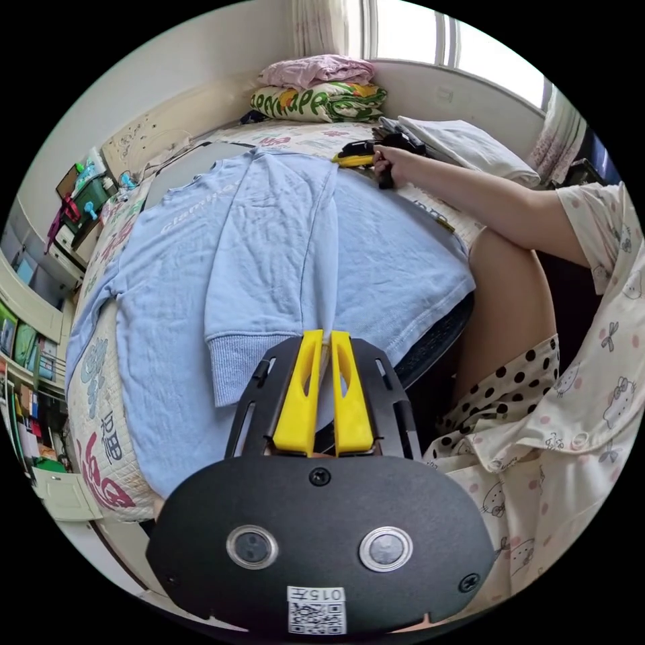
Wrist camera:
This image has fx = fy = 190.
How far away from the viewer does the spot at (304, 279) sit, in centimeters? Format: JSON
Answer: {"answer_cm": 28.9}
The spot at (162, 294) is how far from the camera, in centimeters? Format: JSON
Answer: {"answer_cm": 30.1}
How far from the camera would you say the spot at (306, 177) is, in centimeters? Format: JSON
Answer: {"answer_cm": 40.2}
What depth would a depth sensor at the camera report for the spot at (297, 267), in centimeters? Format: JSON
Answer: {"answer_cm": 29.8}
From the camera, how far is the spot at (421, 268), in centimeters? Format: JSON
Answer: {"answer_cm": 28.9}
